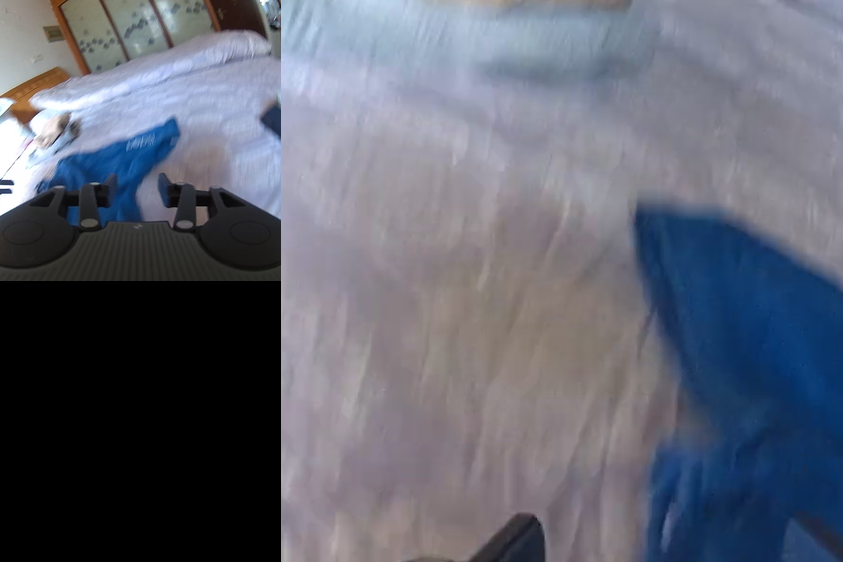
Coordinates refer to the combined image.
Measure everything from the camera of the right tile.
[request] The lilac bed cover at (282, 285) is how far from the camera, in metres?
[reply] Estimated at 0.266 m.
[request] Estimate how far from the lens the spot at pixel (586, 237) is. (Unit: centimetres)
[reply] Maybe 35.1 cm.
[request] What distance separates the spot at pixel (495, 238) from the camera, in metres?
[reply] Approximately 0.326 m.
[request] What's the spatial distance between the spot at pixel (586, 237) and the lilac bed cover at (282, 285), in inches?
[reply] Around 6.0 in, point to point.
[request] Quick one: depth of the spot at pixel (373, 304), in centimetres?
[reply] About 27.7 cm.
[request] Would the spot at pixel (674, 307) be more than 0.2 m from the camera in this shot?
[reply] yep
